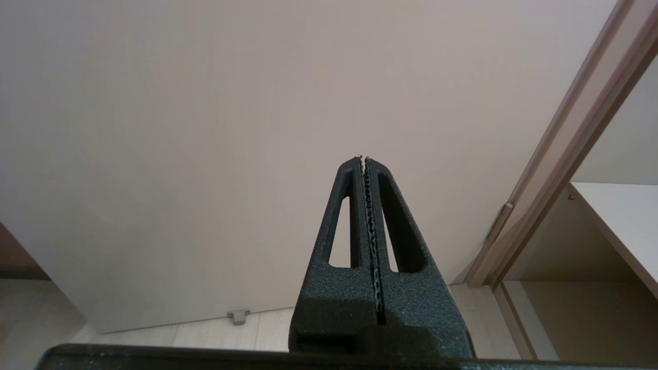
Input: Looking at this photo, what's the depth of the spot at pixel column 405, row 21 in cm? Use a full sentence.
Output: From the viewpoint of this photo, the spot at pixel column 405, row 21 is 35.8 centimetres away.
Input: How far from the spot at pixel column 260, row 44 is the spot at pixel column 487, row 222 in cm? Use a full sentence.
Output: Measured in 3D, the distance from the spot at pixel column 487, row 222 to the spot at pixel column 260, row 44 is 56.0 centimetres.
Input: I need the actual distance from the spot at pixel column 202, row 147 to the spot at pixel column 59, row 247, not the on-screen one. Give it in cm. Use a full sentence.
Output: A straight line from the spot at pixel column 202, row 147 to the spot at pixel column 59, row 247 would be 28.8 centimetres long.
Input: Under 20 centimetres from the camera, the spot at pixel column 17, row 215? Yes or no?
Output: No
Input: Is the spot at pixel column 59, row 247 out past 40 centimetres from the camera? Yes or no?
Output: Yes
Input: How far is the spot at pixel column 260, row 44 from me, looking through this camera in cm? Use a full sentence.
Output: In camera coordinates, the spot at pixel column 260, row 44 has a depth of 34.7 centimetres.
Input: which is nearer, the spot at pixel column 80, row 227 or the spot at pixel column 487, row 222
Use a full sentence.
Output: In the depth comparison of the spot at pixel column 80, row 227 and the spot at pixel column 487, row 222, the closer one is the spot at pixel column 80, row 227.
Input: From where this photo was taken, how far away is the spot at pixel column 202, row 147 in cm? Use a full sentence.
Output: In this image, the depth of the spot at pixel column 202, row 147 is roughly 41.7 centimetres.
